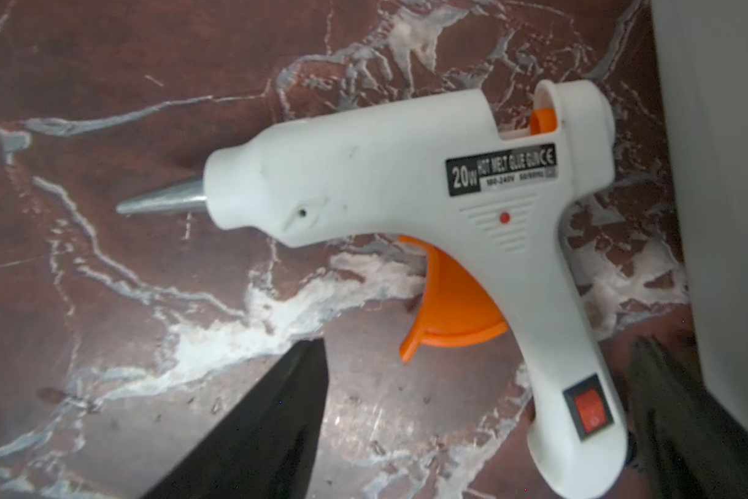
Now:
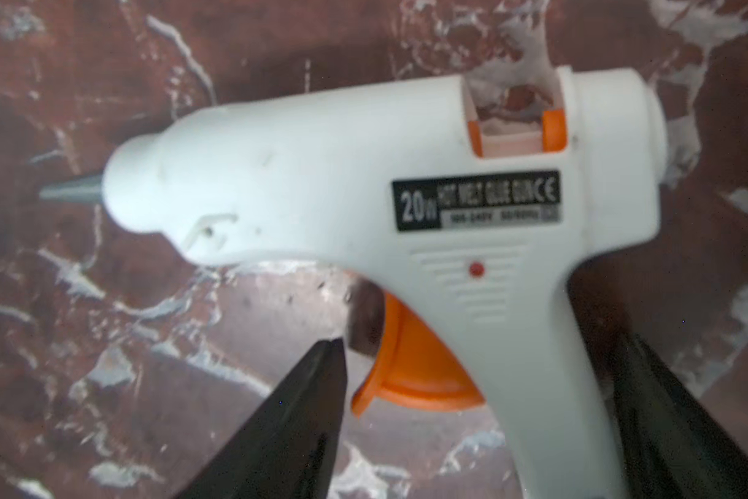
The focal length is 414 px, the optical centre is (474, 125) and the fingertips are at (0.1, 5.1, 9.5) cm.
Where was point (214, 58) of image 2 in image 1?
[99, 211]
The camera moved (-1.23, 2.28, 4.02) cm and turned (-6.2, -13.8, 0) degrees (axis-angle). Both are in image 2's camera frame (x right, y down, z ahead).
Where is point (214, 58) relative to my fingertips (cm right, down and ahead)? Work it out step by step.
Match in image 1: (99, 211)
Lens distortion: small, but non-square pixels can throw off triangulation
Estimated depth ≈ 9.6 cm
Right of the camera = (x − centre x) × depth / focal length = (214 − 474) × 9.6 / 414 = -6.0 cm
Down from the camera = (y − centre y) × depth / focal length = (58 − 125) × 9.6 / 414 = -1.6 cm
Offset = (right, down, depth) − fingertips = (-6.0, -1.6, 9.6) − (0.1, 5.1, 9.5) = (-6.1, -6.7, 0.1) cm
Between the fingers? no
